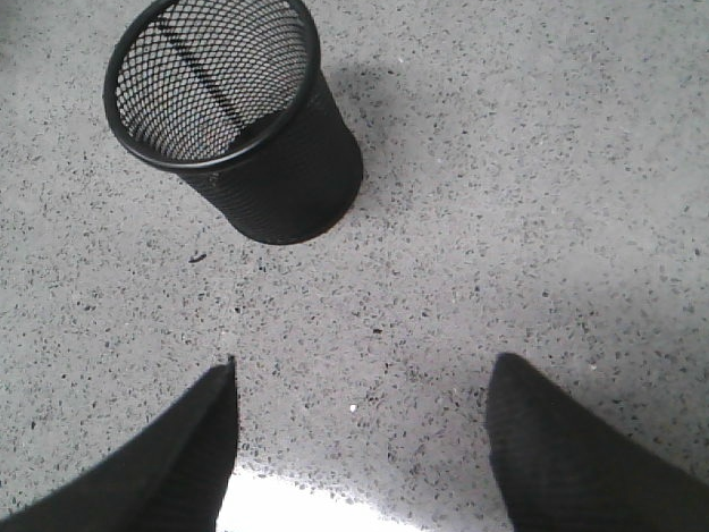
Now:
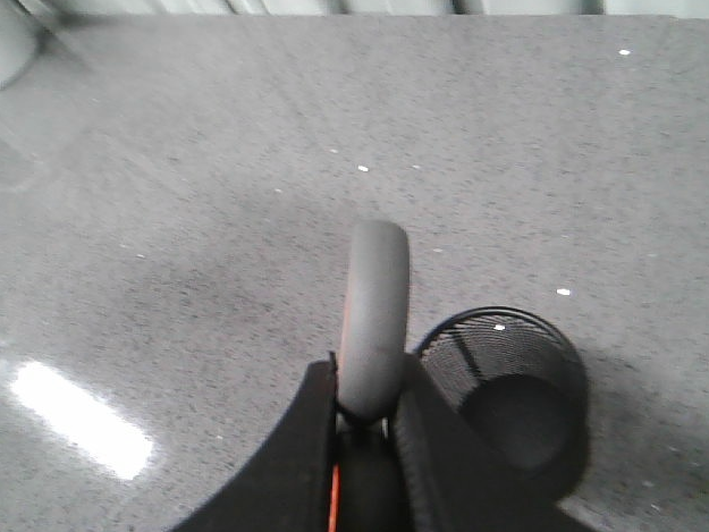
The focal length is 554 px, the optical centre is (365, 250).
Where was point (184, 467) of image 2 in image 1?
out of view
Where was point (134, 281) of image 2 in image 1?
out of view
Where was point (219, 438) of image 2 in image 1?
out of view
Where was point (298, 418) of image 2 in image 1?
on the gripper
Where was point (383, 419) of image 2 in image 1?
on the gripper
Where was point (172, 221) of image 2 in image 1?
out of view
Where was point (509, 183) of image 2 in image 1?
out of view
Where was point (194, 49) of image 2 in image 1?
out of view
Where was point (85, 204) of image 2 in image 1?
out of view
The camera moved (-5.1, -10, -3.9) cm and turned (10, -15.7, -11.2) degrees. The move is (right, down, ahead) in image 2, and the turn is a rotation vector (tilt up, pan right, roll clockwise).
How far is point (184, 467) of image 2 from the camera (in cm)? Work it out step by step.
In image 1: out of view, so can't triangulate
Depth ≈ 41.4 cm
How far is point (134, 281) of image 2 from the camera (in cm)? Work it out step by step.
In image 1: out of view, so can't triangulate
Depth ≈ 54.7 cm
